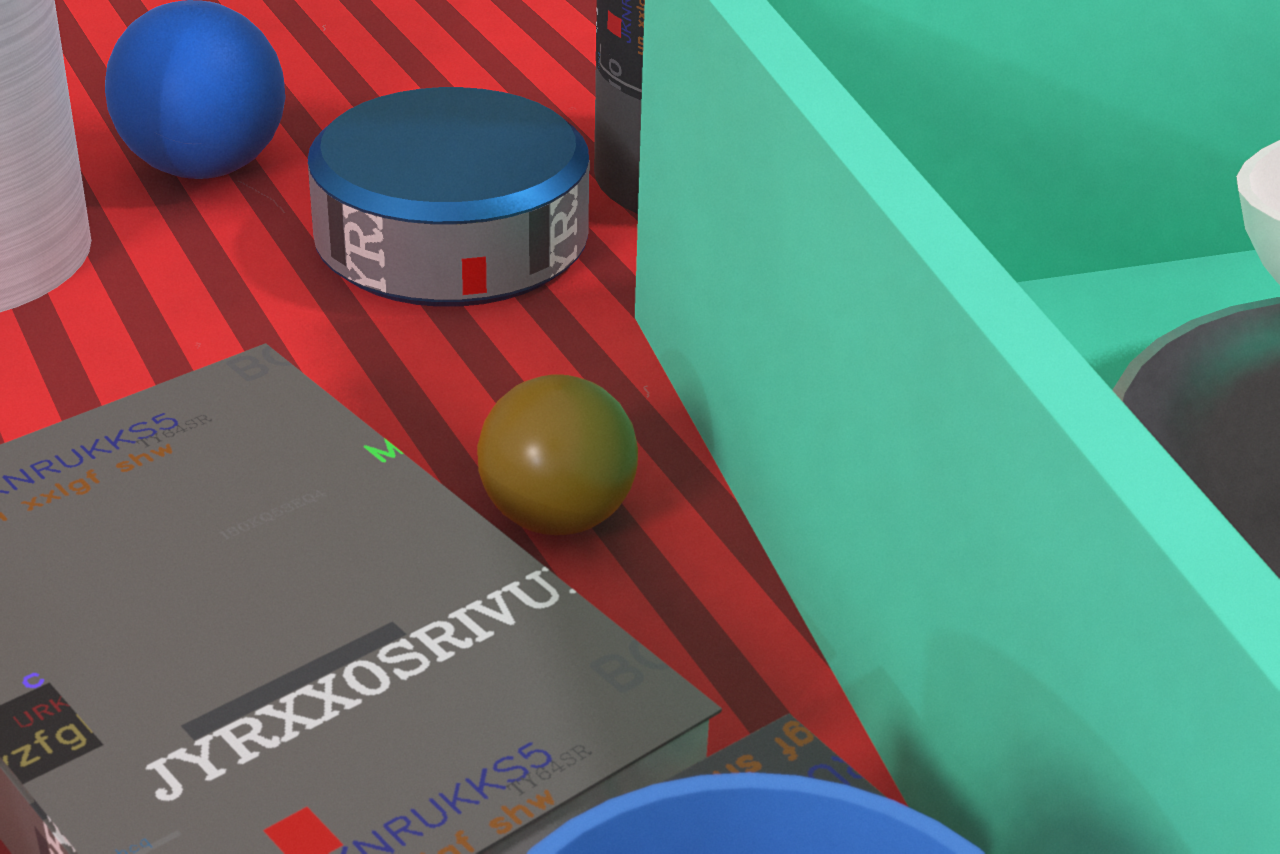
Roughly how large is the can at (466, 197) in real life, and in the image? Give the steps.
True size ≈ 8.2 cm
Edges: (310, 197), (588, 197)
Apparent size = 588 - 310 = 278 px
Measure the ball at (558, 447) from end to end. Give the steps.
True size ≈ 3.9 cm
Edges: (558, 374), (558, 534)
Apparent size = 534 - 374 = 160 px
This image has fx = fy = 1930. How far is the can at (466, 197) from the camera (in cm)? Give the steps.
Depth = focal length * true size / apparent size = 1930 * 8.2 / 278 = 56.9 cm
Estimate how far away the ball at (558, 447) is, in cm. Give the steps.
Depth = focal length * true size / apparent size = 1930 * 3.9 / 160 = 47.0 cm
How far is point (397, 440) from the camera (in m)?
0.517
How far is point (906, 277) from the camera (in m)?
0.372
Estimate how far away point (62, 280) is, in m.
0.578
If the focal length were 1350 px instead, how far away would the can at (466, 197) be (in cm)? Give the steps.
Depth = focal length * true size / apparent size = 1350 * 8.2 / 278 = 39.8 cm
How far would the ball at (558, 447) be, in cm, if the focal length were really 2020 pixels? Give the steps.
Depth = focal length * true size / apparent size = 2020 * 3.9 / 160 = 49.2 cm
